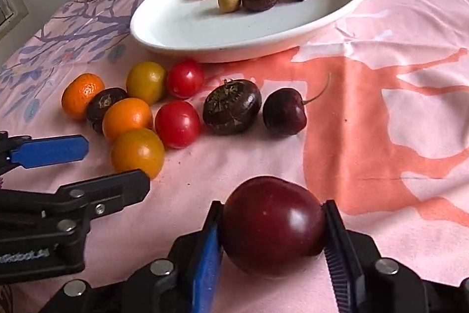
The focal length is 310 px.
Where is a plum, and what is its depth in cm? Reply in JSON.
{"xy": [273, 224], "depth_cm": 10.0}
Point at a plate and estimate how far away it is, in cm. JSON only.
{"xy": [180, 27], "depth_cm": 30.9}
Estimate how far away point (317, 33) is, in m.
0.226
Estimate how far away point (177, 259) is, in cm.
8.3
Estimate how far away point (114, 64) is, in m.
0.299
